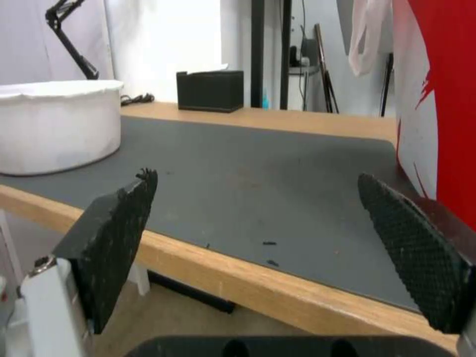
What would a ruler say the black tissue box seen at (210,91) is, lengthwise? Answer in a sentence.
Answer:
The estimated length of the black tissue box seen at (210,91) is 22.6 centimetres.
How far away from the viewer does the white bowl seen at (57,127) sit? Answer in a sentence.
Answer:
The z-distance from the camera to the white bowl seen at (57,127) is 35.6 centimetres.
Compute the depth of the black tissue box seen at (210,91) in camera coordinates. Answer in a sentence.
Answer:
The estimated depth of the black tissue box seen at (210,91) from the camera is 78.1 centimetres.
